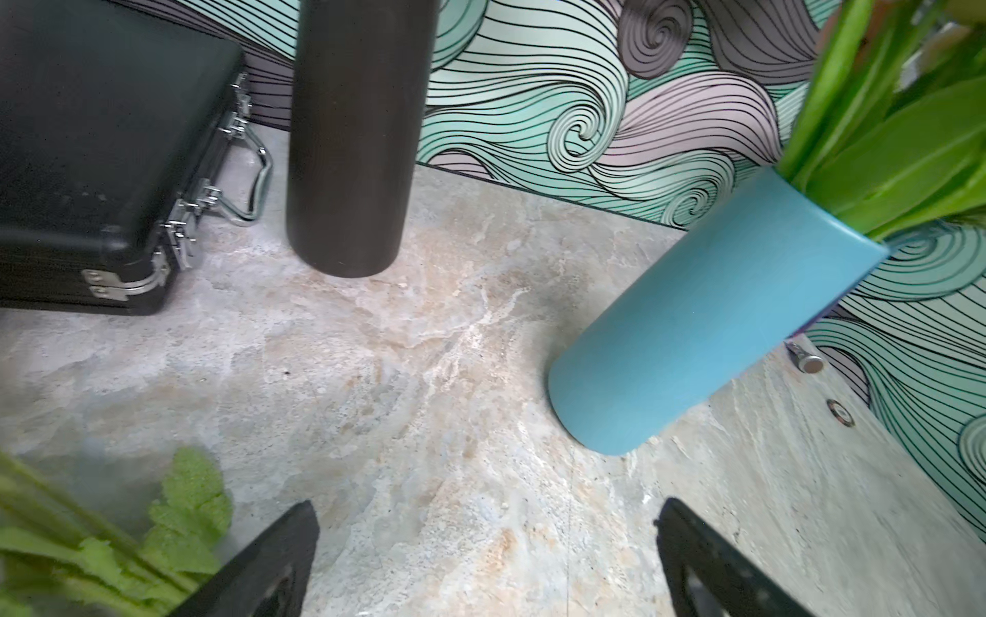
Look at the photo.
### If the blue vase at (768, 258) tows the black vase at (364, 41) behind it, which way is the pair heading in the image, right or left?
Right.

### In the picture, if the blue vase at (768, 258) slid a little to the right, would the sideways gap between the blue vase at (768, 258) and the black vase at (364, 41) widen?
Yes.

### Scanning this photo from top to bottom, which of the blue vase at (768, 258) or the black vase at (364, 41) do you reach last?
The blue vase.

